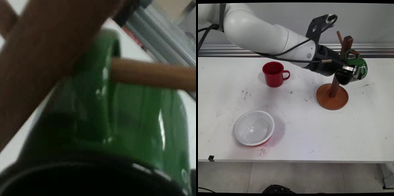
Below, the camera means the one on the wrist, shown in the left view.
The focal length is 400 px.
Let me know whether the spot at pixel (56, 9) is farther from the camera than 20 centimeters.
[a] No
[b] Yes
a
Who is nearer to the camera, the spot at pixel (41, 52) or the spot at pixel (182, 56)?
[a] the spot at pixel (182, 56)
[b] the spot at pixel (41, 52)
b
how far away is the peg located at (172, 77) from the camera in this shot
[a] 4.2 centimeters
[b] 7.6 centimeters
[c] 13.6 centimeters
c
